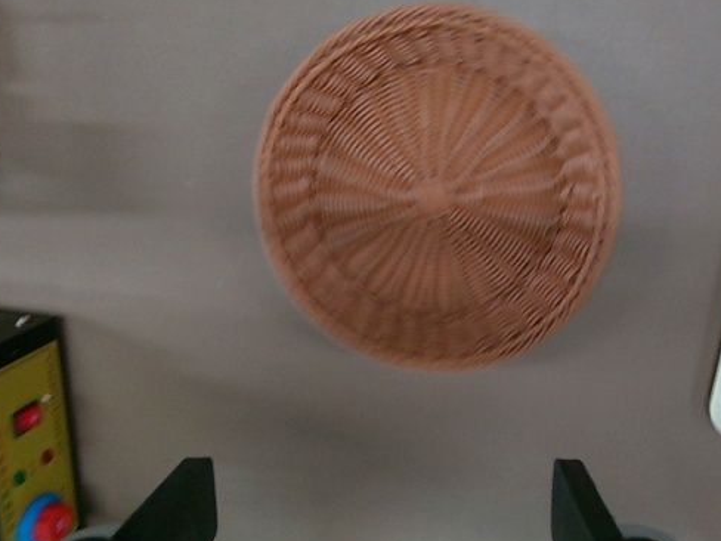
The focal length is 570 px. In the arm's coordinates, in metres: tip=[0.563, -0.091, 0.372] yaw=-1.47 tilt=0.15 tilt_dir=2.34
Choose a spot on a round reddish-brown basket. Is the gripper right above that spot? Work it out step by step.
Round reddish-brown basket: pixel (438, 176)
Spot straight below the gripper: (461, 240)
Error right in the image ≈ -0.019 m
Error up in the image ≈ 0.056 m
Image right, in the arm's axes = (cos(yaw), sin(yaw)) = (cos(-1.47), sin(-1.47)) = (0.101, -0.995)
Image up, in the arm's axes = (-sin(yaw), cos(yaw)) = (0.995, 0.101)
Move = error right × image right + error up × image up = -0.019 × (0.101, -0.995) + 0.056 × (0.995, 0.101) = (0.054, 0.025) m
Goal = tip + move = (0.563, -0.091) + (0.054, 0.025) = (0.617, -0.066) m
Distance to move = √(0.054² + 0.025²) = 0.060 m
Lined up (within 0.02 m)? 0.060 ≥ 0.02, so no
